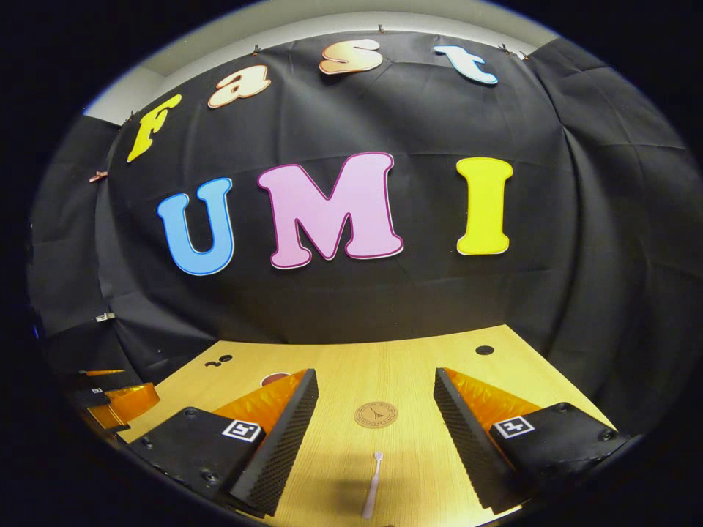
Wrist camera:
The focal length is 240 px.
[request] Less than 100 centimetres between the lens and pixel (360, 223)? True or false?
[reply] True.
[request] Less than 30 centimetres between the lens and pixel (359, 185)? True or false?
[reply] False.
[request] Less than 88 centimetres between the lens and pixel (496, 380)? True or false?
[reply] True.
